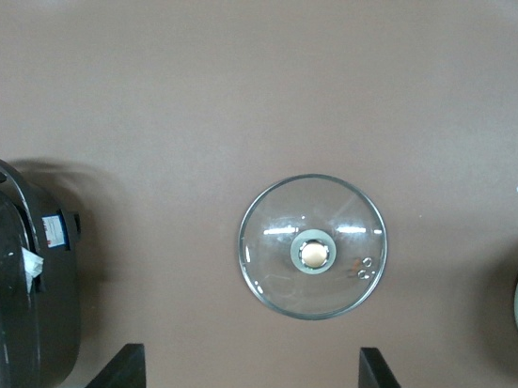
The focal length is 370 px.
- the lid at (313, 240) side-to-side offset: 7 cm to the right
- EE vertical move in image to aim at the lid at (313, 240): Up
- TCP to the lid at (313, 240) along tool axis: 39 cm
